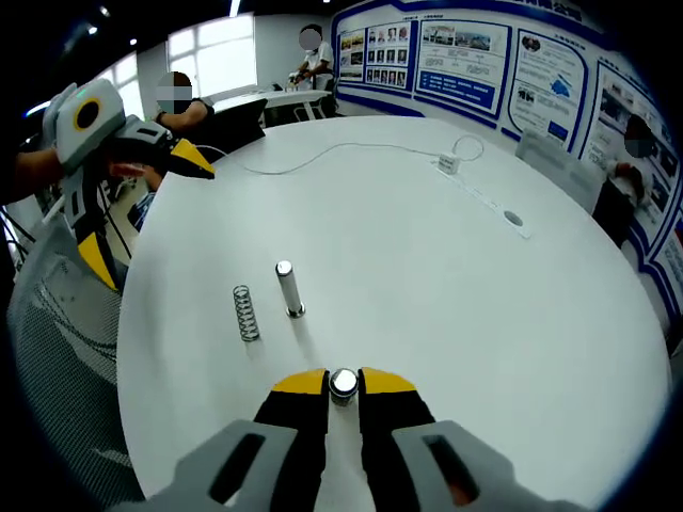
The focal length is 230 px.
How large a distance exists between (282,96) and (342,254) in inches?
82.30

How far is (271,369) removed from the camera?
15.4 cm

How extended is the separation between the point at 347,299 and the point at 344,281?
21 millimetres

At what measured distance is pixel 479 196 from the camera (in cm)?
34.6

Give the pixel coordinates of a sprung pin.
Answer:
(342, 385)

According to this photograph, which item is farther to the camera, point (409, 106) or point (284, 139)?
point (409, 106)

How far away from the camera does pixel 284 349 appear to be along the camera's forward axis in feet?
0.55

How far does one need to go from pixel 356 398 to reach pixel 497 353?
0.438 feet

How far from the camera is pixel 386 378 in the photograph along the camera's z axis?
3.57 inches

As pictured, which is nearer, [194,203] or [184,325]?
[184,325]

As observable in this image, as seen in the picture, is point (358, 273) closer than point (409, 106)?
Yes

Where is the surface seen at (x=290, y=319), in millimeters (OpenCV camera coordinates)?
(-47, 47, 185)

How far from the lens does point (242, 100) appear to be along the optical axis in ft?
5.78

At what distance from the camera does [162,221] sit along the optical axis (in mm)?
285

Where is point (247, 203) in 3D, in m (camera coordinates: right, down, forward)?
(-0.147, -0.091, 0.306)

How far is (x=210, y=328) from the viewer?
0.17m

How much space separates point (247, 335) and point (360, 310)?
0.325 ft

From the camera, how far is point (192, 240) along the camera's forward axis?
25.0cm
